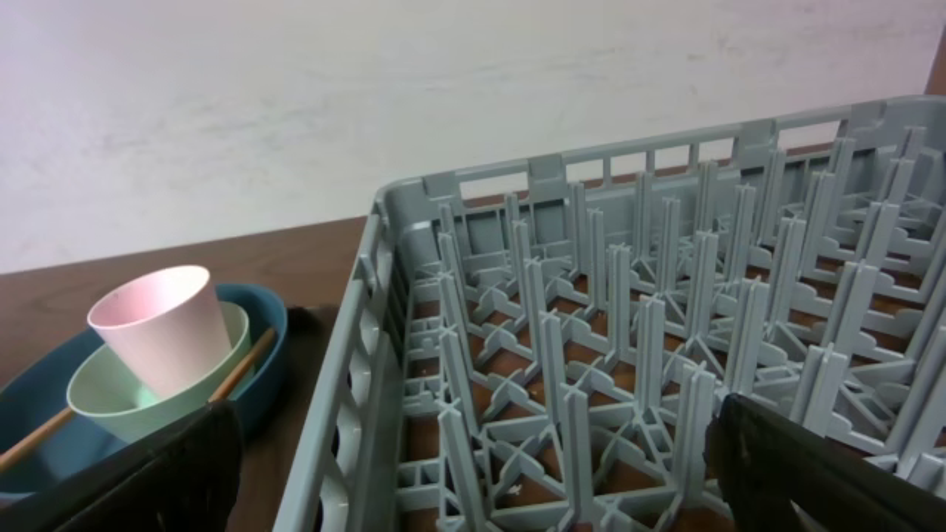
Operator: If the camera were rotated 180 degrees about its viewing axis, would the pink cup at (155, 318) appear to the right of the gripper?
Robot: yes
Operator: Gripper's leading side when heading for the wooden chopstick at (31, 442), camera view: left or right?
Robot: left
